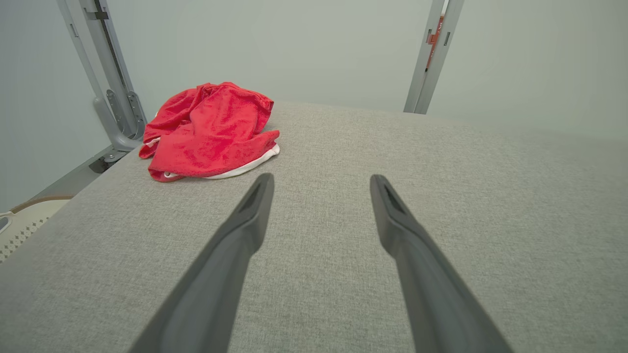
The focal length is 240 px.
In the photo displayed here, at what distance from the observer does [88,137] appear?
0.739 m

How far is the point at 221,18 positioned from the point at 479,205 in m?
0.794

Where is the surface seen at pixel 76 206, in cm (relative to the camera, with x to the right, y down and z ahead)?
(-25.6, 4.1, 24.7)

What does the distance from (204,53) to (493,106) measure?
936 millimetres

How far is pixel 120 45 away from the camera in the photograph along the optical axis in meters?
0.773

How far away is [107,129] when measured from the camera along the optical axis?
31.20 inches

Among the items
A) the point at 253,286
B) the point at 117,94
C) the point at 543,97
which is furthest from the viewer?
the point at 117,94

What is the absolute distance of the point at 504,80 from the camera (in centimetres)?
69.5

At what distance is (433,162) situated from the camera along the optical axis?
1.045ft

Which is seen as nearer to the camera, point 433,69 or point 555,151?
point 555,151

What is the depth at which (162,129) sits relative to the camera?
1.174 feet

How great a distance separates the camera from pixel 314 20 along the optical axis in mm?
669

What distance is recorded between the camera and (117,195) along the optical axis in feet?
0.848

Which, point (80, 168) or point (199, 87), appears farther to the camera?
point (80, 168)

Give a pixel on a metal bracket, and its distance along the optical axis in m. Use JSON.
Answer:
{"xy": [115, 108], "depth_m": 0.838}

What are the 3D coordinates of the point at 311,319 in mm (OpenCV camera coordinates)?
(-2, 112, 174)

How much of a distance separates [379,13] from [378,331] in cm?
72.8

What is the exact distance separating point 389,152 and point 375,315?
213 millimetres
